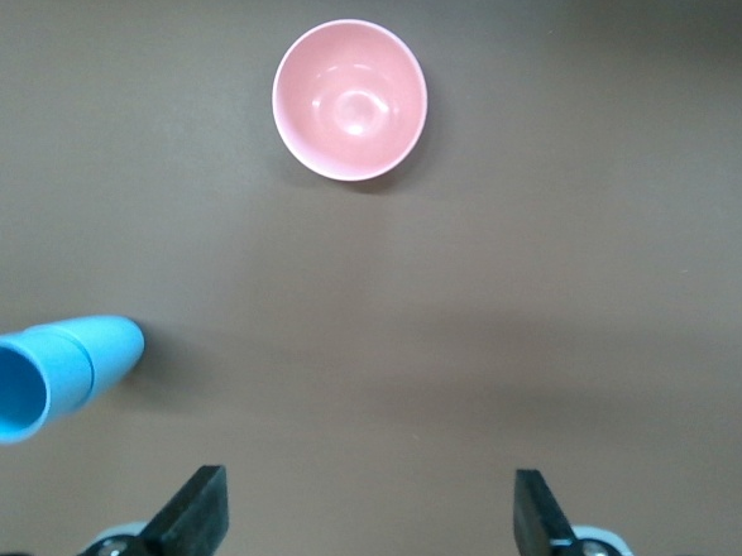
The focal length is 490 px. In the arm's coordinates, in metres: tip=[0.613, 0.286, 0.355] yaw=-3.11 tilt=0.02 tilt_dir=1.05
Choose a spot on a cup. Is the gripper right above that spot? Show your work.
Cup: pixel (57, 364)
Where the gripper would land: (397, 313)
Offset right in the picture ≈ -0.266 m
Offset up in the picture ≈ -0.015 m
Picture right, in the arm's axes = (cos(yaw), sin(yaw)) = (cos(-3.11), sin(-3.11)) = (-1.000, -0.032)
Picture up, in the arm's axes = (-sin(yaw), cos(yaw)) = (0.032, -1.000)
Move = offset right × picture right + offset up × picture up = -0.266 × (-1.000, -0.032) + (-0.015) × (0.032, -1.000) = (0.266, 0.024) m
Goal = tip + move = (0.613, 0.286) + (0.266, 0.024) = (0.879, 0.310) m
Length of the move = √(0.266² + 0.024²) = 0.267 m
Lined up (within 0.02 m)? 0.267 ≥ 0.02, so no
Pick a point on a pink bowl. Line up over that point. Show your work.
Pink bowl: pixel (349, 89)
Where the gripper would land: (397, 313)
Offset right in the picture ≈ -0.042 m
Offset up in the picture ≈ 0.221 m
Picture right, in the arm's axes = (cos(yaw), sin(yaw)) = (cos(-3.11), sin(-3.11)) = (-1.000, -0.032)
Picture up, in the arm's axes = (-sin(yaw), cos(yaw)) = (0.032, -1.000)
Move = offset right × picture right + offset up × picture up = -0.042 × (-1.000, -0.032) + 0.221 × (0.032, -1.000) = (0.049, -0.220) m
Goal = tip + move = (0.613, 0.286) + (0.049, -0.220) = (0.662, 0.066) m
Length of the move = √(0.049² + (-0.220)²) = 0.225 m
Lined up already (within 0.02 m)? 0.225 ≥ 0.02, so no
